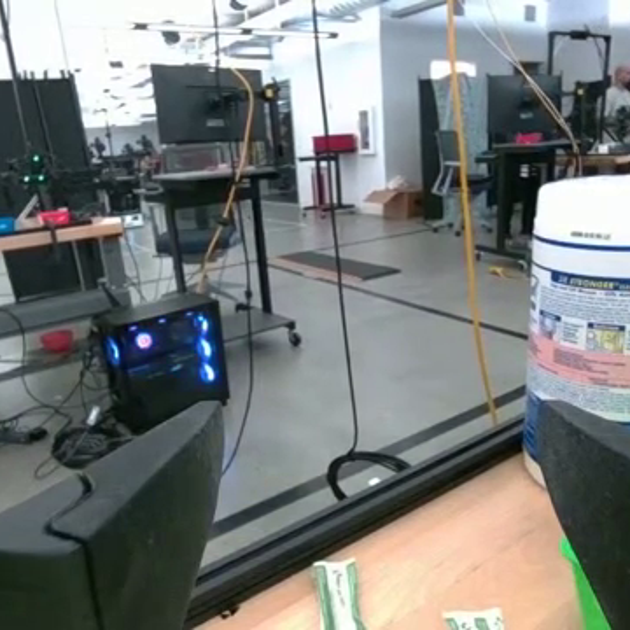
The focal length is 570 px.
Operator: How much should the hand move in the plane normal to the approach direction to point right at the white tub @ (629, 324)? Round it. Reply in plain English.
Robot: It's 16 cm right and 6 cm down in the gripper's frame.
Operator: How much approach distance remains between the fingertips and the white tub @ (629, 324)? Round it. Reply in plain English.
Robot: It's 21 cm.
